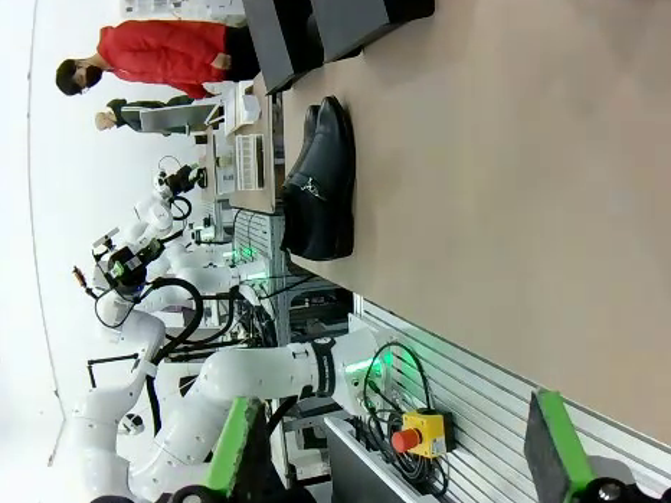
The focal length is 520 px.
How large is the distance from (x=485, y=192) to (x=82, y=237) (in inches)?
204.97

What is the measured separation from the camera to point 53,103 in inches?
188.05

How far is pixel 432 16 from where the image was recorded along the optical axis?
57.8cm

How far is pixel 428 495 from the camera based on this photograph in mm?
937

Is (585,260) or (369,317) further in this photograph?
(369,317)

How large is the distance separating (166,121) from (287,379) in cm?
263.5

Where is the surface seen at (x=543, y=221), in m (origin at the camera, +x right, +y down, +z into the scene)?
(0.184, -0.028, 0.440)

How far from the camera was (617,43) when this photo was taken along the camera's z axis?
13.24 inches

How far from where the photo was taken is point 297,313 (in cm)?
260.3

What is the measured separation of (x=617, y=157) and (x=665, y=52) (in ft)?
0.299

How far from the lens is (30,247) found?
474.0cm

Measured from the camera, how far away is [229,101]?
2597 mm

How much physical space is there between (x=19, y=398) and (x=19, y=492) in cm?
133.7

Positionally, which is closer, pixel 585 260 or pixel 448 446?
pixel 585 260

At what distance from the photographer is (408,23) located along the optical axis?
63.6cm

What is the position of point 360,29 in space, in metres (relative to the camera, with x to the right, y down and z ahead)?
(0.028, -0.281, 0.624)

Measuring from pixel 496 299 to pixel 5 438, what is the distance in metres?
5.826

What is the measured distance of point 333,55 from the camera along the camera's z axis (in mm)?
726

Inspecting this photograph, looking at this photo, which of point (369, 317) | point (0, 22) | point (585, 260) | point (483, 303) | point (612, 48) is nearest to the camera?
point (612, 48)

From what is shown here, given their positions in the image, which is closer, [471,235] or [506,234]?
[506,234]

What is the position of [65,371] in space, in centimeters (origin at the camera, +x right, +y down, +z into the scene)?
(-282.9, 120.6, 486.1)

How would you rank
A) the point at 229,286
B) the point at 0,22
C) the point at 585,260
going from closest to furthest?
the point at 585,260, the point at 229,286, the point at 0,22

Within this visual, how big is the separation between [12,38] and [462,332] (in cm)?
589.9
